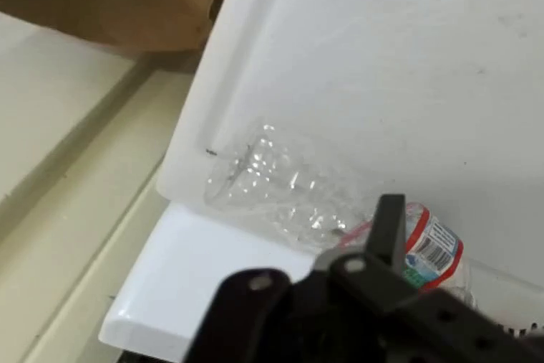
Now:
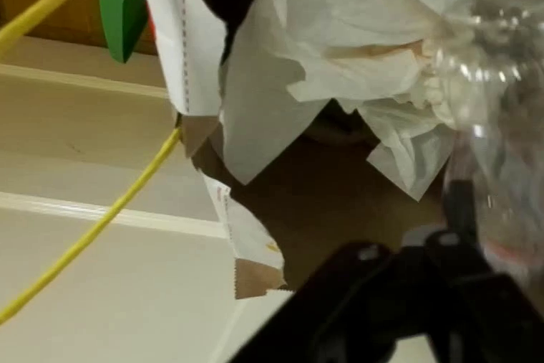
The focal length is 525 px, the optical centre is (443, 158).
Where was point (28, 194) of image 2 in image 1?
out of view
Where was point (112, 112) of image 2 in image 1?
out of view
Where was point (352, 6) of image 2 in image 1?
out of view
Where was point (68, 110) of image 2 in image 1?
out of view
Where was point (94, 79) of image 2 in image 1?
out of view
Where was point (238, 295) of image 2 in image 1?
out of view
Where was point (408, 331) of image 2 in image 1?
on the gripper
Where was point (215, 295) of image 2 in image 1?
out of view
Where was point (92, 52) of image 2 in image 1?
out of view
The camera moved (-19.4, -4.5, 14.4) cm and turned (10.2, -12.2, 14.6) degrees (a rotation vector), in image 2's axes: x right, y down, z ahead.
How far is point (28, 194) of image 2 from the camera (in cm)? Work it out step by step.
Match in image 1: out of view, so can't triangulate
Estimated depth ≈ 67.1 cm
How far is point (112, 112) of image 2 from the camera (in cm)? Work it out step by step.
Match in image 1: out of view, so can't triangulate
Estimated depth ≈ 88.8 cm
